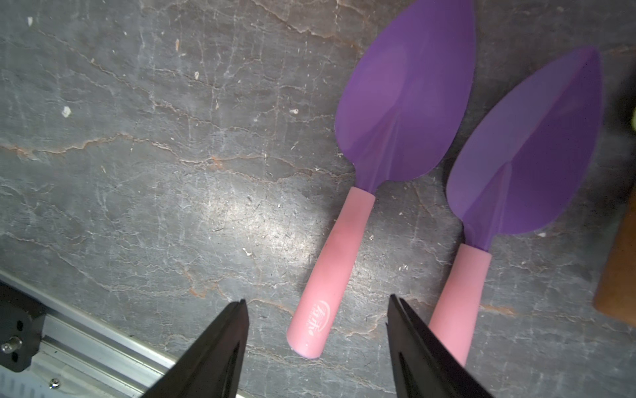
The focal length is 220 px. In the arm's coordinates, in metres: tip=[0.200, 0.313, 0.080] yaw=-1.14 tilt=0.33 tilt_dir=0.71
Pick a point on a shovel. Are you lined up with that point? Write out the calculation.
Shovel: at (330, 272)
Where the gripper would land: (321, 268)
Offset right in the image ≈ 0.005 m
Offset up in the image ≈ -0.003 m
Image right, in the arm's axes = (cos(yaw), sin(yaw)) = (cos(-1.14), sin(-1.14)) = (0.418, -0.909)
Image up, in the arm's axes = (-sin(yaw), cos(yaw)) = (0.909, 0.418)
Move = offset right × image right + offset up × image up = 0.005 × (0.418, -0.909) + (-0.003) × (0.909, 0.418) = (-0.001, -0.006) m
New position = tip + move = (0.200, 0.313) + (-0.001, -0.006) = (0.199, 0.307) m
Length of the move = √((-0.001)² + (-0.006)²) = 0.006 m
Lined up (within 0.02 m)? 0.006 < 0.02, so yes
